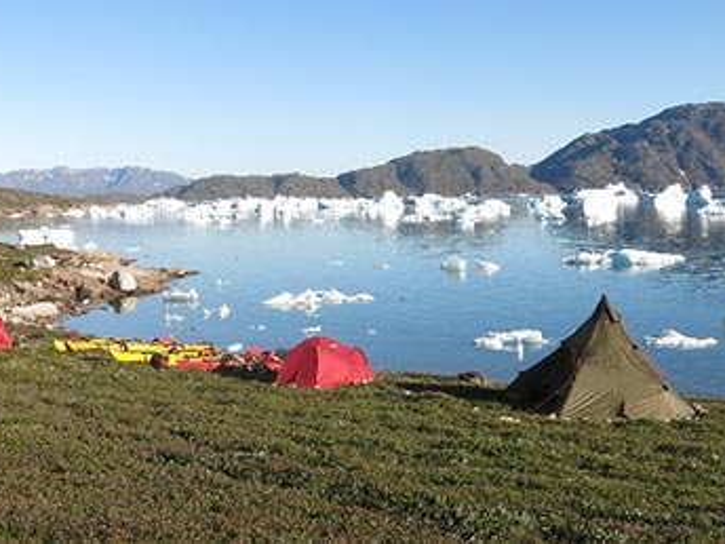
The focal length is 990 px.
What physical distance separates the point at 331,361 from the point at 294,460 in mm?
11214

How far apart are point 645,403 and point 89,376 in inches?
569

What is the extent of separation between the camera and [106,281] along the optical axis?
76133 mm

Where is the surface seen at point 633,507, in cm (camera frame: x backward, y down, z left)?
(-1451, 342, -393)

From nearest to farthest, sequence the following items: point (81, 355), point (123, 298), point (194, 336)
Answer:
point (81, 355), point (194, 336), point (123, 298)

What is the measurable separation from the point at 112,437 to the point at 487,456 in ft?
22.7

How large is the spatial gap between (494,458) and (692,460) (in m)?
3.76

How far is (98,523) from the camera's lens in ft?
40.3

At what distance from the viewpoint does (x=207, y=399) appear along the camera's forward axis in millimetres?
24064

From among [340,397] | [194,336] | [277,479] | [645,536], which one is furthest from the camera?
[194,336]

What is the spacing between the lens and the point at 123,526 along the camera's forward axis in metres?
12.3

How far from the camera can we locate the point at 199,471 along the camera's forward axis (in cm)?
1556

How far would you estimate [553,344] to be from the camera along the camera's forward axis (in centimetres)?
4850

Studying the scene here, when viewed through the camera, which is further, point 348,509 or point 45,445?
point 45,445

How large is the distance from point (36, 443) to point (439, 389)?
13832 millimetres

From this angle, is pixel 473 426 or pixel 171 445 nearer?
pixel 171 445

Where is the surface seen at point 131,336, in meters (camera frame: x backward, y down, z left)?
(-53.23, 3.50, 12.55)

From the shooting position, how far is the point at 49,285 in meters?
70.0

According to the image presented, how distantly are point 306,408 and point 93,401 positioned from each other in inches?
194

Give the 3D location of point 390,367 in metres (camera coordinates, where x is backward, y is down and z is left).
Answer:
(-43.98, 4.27, -1.25)

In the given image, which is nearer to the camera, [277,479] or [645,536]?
[645,536]

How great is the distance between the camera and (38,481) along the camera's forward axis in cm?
1425

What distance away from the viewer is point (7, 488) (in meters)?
13.7
